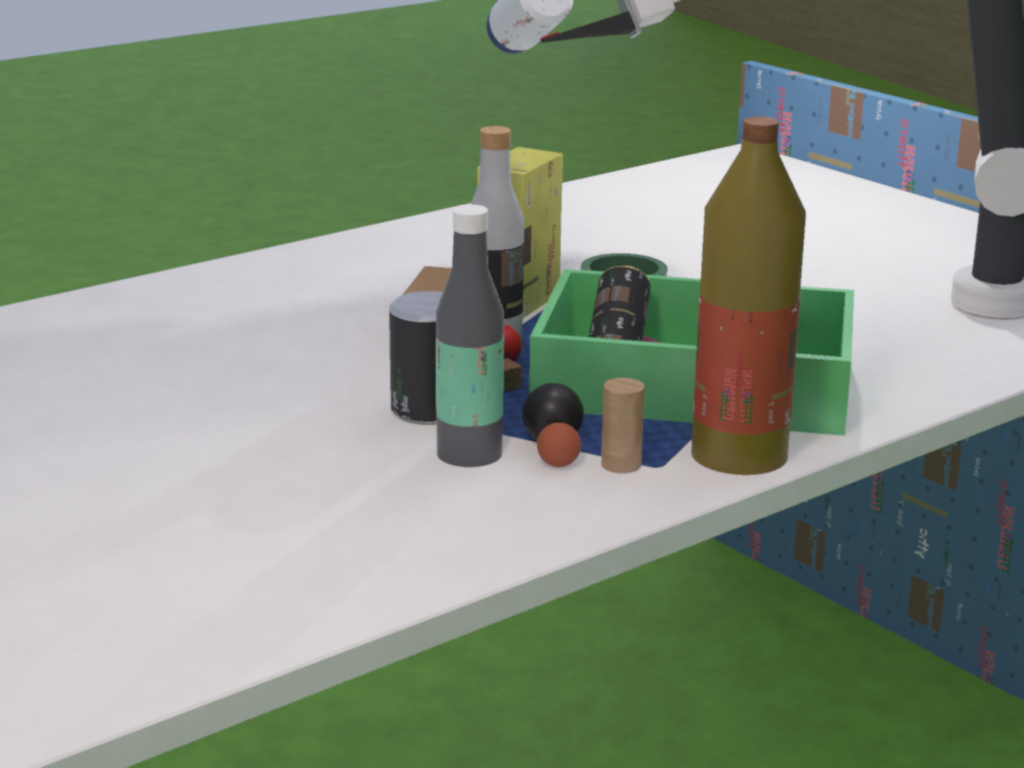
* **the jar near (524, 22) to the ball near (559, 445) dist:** 60 centimeters
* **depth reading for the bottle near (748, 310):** 155 centimeters
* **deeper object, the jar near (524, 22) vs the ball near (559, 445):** The jar
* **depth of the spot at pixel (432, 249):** 218 centimeters
